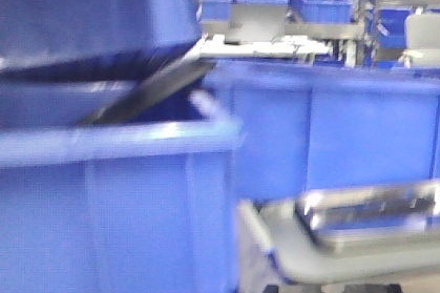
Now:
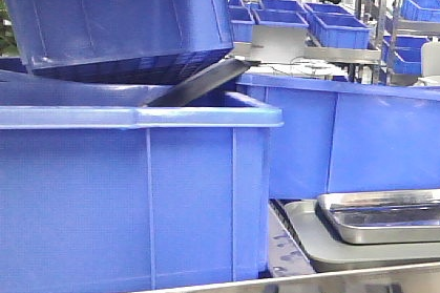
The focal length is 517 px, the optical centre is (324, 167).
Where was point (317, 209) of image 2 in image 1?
[295, 214]
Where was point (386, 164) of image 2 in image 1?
[368, 159]
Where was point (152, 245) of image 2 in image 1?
[105, 282]
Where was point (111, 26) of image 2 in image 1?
[67, 22]
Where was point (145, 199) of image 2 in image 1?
[92, 233]
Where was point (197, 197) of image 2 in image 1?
[152, 227]
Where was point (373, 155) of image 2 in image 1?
[353, 151]
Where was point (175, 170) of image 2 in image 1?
[124, 200]
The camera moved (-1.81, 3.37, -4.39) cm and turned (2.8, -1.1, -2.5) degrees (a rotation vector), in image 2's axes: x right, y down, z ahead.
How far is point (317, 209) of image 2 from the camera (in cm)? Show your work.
In image 1: (295, 214)
Lens distortion: small
With the camera's turn undone = (295, 214) rotated by (-2.8, 1.1, 2.5) degrees = (302, 238)
Shift in y = 238 - 209 = 29 px
Pixels from centre = 238 - 167 = 71 px
Depth = (focal length × move down - pixels from centre × move ahead) / shift = (517 × 3.37 - 71 × (-4.39)) / 29 = (1742.29 - (-311.69)) / 29 = 2053.98 / 29 = 70.8 cm
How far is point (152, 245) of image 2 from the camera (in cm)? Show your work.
In image 1: (105, 282)
Lens distortion: small
With the camera's turn undone = (105, 282) rotated by (-2.8, 1.1, 2.5) degrees = (109, 298)
Shift in y = 298 - 245 = 53 px
Pixels from centre = 298 - 167 = 131 px
Depth = (focal length × move down - pixels from centre × move ahead) / shift = (517 × 3.37 - 131 × (-4.39)) / 53 = (1742.29 - (-575.09)) / 53 = 2317.38 / 53 = 43.7 cm
